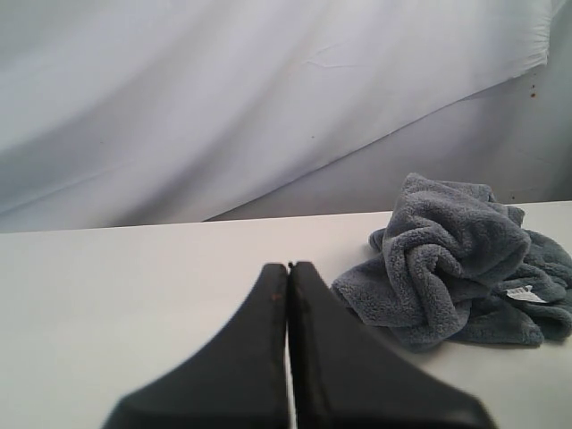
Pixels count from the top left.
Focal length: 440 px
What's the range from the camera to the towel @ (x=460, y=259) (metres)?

0.317 metres

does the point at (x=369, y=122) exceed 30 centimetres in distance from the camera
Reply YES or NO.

YES

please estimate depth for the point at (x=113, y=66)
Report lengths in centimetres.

59.9 centimetres

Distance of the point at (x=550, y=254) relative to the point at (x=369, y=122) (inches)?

15.6 inches

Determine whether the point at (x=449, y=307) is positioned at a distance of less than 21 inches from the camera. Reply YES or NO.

YES

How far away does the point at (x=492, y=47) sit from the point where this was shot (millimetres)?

695 millimetres

